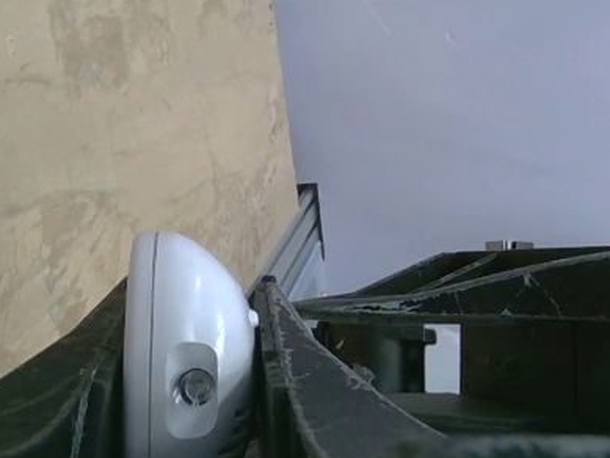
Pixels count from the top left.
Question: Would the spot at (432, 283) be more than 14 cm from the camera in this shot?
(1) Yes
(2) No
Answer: 1

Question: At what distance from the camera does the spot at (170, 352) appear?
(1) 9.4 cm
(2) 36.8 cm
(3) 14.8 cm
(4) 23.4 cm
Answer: 1

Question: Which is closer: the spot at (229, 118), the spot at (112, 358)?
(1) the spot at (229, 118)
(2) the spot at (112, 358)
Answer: 2

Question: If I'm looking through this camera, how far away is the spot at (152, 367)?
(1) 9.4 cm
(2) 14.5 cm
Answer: 1

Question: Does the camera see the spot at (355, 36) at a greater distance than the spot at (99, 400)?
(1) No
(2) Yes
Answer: 2

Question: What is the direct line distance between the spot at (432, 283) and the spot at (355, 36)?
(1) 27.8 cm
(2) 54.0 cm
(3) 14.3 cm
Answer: 2

